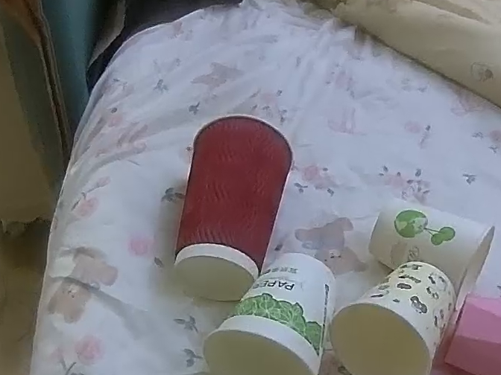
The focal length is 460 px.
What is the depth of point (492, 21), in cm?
59.7
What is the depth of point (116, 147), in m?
0.408
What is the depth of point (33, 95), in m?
0.432
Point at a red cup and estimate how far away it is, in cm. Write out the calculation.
Position in the image: (240, 170)
Edges: (184, 199), (276, 215)
Size in pixels = sqrt((276 - 184)^2 + (215 - 199)^2) = 93 px
Actual size ≈ 6.9 cm
Depth = focal length * actual size / size in pixels = 460 * 6.9 / 93 = 34.1 cm
